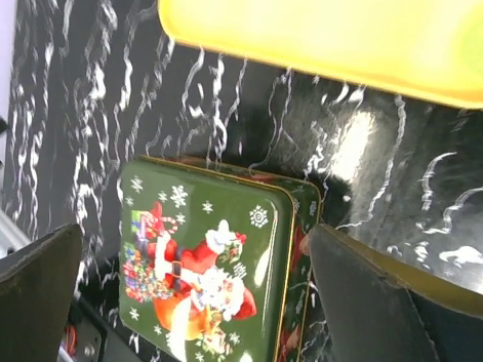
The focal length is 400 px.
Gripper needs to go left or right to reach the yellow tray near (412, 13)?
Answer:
right
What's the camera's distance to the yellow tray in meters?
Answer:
0.250
